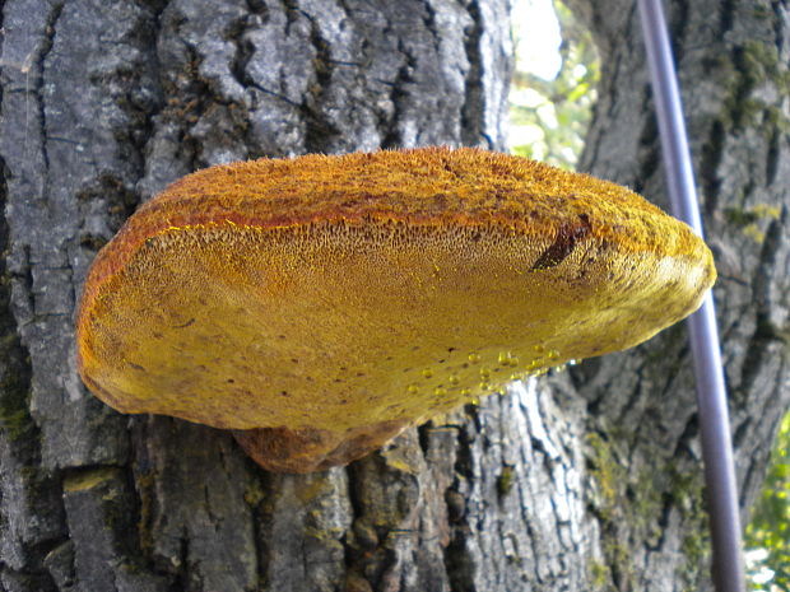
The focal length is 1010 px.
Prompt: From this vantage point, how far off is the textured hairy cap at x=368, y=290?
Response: About 0.302 m.

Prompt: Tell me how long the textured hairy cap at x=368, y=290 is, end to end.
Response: Probably 0.195 m.

